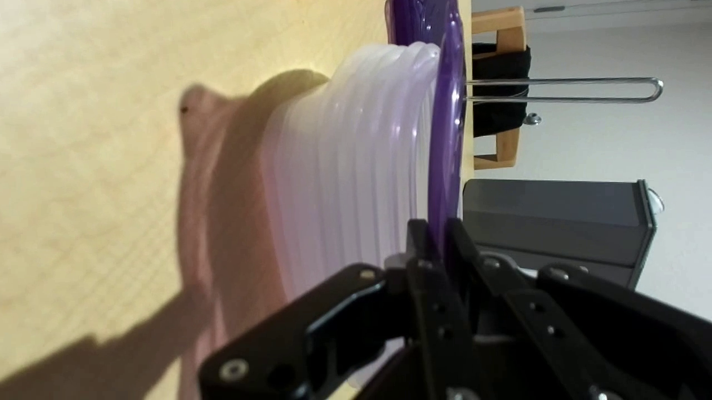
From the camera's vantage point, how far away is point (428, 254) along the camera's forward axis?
0.136m

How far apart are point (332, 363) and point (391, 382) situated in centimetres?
2.8

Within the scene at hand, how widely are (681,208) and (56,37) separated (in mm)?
1515

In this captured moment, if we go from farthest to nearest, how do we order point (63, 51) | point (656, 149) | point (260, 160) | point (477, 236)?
point (656, 149), point (477, 236), point (260, 160), point (63, 51)

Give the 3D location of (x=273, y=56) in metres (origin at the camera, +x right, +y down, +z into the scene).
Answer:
(-0.048, -0.082, 0.230)

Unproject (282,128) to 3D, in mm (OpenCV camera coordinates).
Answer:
(-40, -38, 215)

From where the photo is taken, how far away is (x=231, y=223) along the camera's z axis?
209mm

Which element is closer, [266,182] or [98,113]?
[98,113]

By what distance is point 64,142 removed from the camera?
5.18 inches

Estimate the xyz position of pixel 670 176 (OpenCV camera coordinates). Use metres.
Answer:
(0.986, -0.079, 1.297)

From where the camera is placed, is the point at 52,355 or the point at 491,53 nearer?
the point at 52,355

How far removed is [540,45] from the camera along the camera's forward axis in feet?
6.639

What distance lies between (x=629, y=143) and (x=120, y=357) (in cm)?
166.3

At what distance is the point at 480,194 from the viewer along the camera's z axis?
0.910 m

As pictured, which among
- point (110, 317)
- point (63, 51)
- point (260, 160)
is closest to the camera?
point (63, 51)

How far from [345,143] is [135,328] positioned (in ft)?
0.378

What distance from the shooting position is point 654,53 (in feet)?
5.855

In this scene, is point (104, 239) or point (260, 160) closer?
point (104, 239)

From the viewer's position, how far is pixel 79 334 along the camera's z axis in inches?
5.58

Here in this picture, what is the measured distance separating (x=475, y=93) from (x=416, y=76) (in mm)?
846

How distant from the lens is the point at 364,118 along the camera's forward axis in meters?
0.184

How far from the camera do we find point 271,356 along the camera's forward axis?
8.8 cm

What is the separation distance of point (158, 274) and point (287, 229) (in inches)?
2.78
